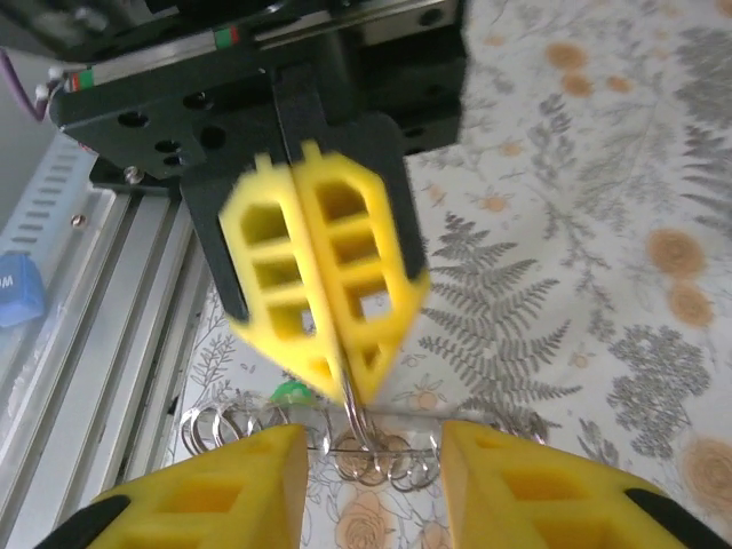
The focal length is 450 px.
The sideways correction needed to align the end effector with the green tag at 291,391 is 46 millimetres left.
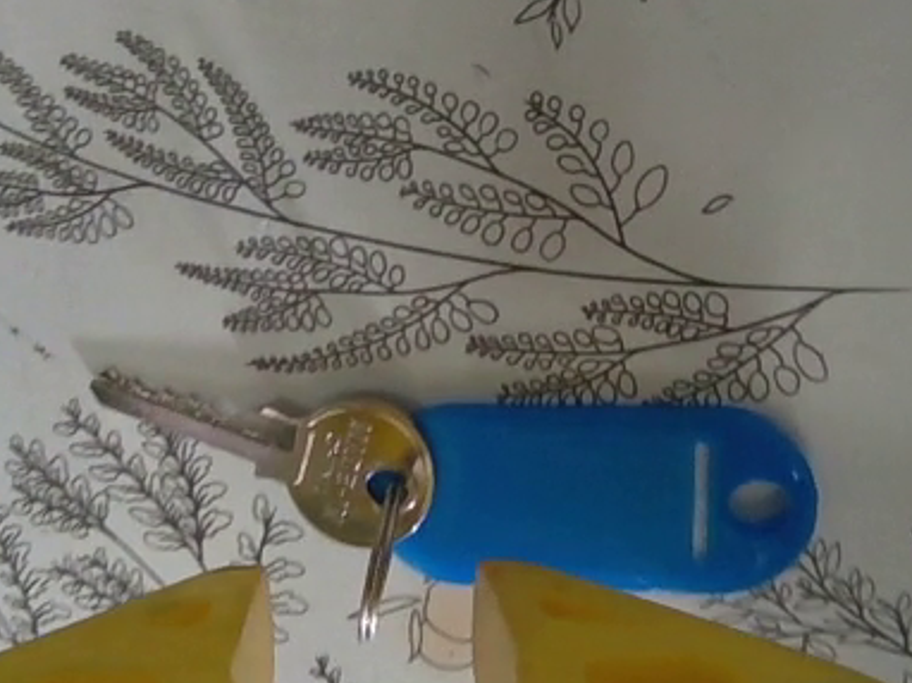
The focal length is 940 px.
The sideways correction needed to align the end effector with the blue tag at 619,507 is 27 millimetres right.
